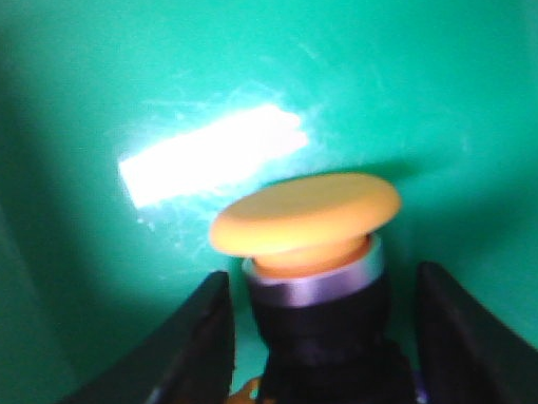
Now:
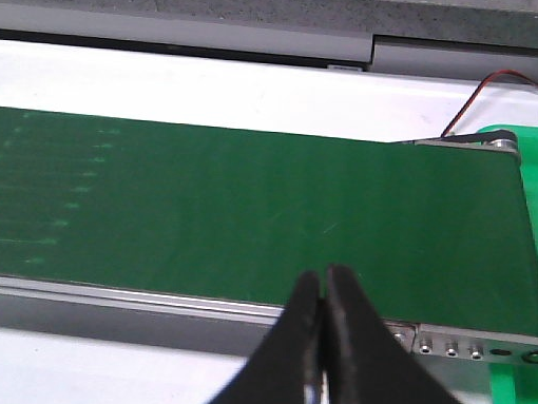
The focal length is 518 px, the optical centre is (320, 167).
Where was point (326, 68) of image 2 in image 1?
out of view
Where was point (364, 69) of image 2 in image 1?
out of view
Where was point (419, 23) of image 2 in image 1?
out of view
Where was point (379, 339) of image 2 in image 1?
on the gripper
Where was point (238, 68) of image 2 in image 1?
out of view
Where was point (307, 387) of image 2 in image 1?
on the gripper
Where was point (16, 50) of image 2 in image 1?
out of view
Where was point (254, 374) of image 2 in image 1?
on the gripper
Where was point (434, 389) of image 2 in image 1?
on the gripper
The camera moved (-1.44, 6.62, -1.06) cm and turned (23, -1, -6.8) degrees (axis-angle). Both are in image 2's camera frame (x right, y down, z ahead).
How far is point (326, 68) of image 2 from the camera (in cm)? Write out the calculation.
Match in image 1: out of view, so can't triangulate
Estimated depth ≈ 59.1 cm
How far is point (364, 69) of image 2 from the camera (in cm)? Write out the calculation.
Match in image 1: out of view, so can't triangulate
Estimated depth ≈ 58.9 cm
